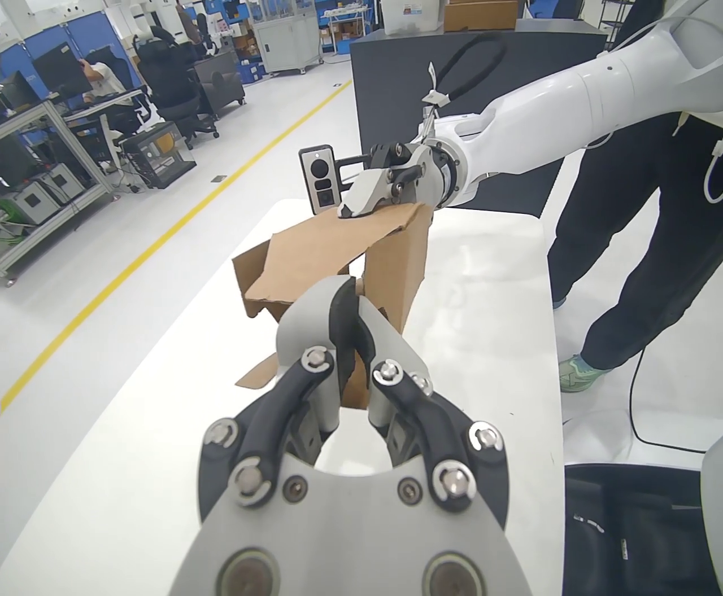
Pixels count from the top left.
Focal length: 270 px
What's the distance to the surface at column 170, row 113 from the camera position? No need to be exact. Reply in plain English. About 2.9 m from the camera.
Does the camera see the surface at column 289, row 129 at a greater distance than the surface at column 602, row 247? Return a boolean. True
Say which is more distant from the camera: the surface at column 277, row 78 or the surface at column 393, row 354. Reply in plain English. That would be the surface at column 277, row 78.
Depth reading at the surface at column 163, row 262? No need to be exact. Reply in plain English. It's roughly 1.7 m from the lens.
Distance between the surface at column 277, row 78 and the surface at column 163, row 262 please
No need to be exact. Reply in plain English. Roughly 4.9 m in a straight line.
Distance of the surface at column 622, row 316 from the lens? No need to be exact. Reply in plain English. Maybe 0.7 m.
